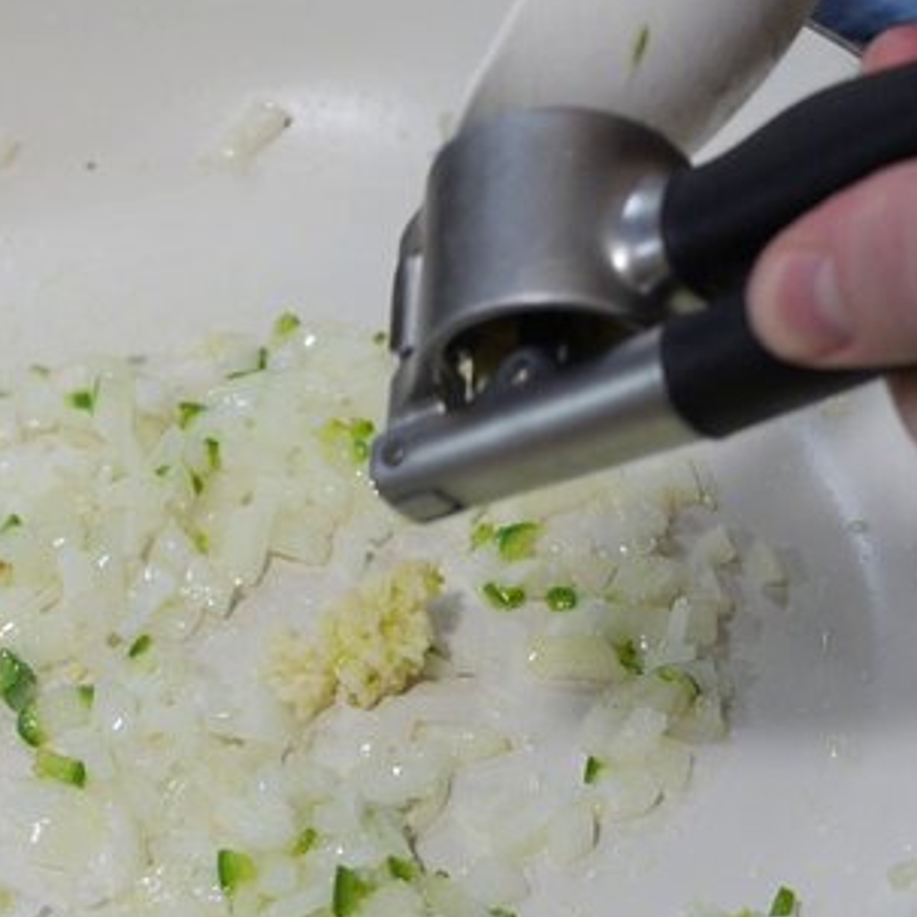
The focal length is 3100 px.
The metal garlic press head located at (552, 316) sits 37.8 centimeters from the camera.
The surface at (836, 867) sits 42.4 centimeters from the camera.
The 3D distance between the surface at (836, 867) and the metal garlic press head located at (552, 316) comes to 9.5 centimeters.
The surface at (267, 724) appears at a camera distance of 45.1 centimeters.
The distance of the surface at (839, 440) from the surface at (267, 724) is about 10.1 centimeters.
